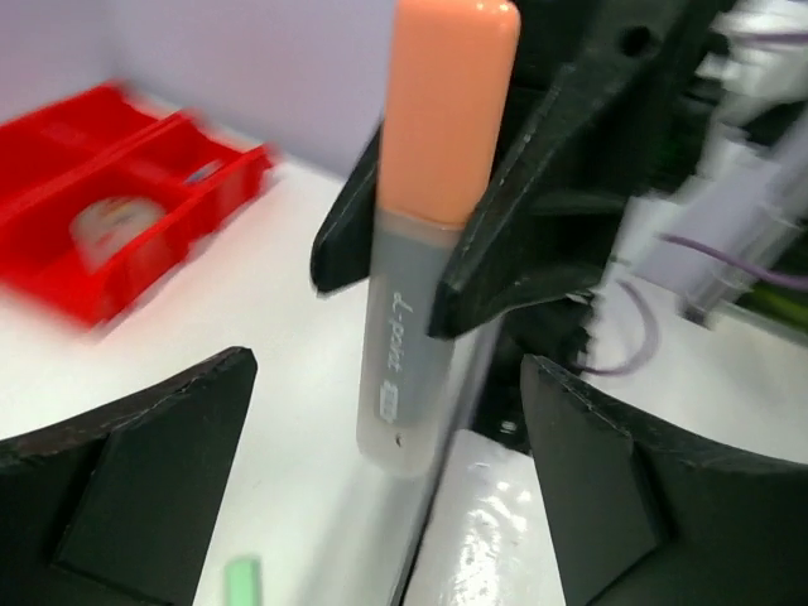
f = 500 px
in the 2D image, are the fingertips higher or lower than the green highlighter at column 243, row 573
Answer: higher
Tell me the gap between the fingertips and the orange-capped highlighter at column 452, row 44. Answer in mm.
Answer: 89 mm
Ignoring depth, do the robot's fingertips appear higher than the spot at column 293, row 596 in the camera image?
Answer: yes
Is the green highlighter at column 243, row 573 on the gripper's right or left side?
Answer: left
